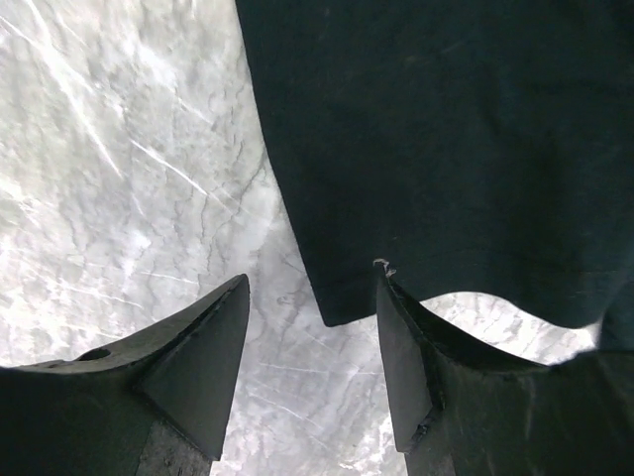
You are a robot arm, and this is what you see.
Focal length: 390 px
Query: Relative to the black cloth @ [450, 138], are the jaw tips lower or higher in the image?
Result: Lower
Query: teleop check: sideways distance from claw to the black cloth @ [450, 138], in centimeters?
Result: right 5.0
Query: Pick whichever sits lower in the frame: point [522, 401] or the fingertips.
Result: Point [522, 401]
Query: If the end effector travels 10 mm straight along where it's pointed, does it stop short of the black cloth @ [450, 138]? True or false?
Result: True
